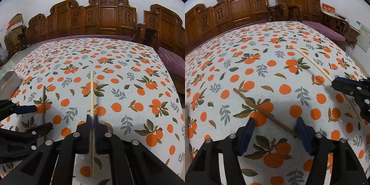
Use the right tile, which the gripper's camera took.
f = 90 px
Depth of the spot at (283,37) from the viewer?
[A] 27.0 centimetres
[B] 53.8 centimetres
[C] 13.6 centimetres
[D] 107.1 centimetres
A
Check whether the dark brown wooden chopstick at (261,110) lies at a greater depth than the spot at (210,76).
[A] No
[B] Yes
A
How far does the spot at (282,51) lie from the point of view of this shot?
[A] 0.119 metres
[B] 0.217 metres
B
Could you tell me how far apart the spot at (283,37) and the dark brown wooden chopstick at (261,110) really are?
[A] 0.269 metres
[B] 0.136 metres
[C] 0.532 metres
A
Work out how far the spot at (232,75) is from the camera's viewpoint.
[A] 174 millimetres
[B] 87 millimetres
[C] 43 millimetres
A
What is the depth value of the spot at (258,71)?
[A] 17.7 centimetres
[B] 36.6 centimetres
A
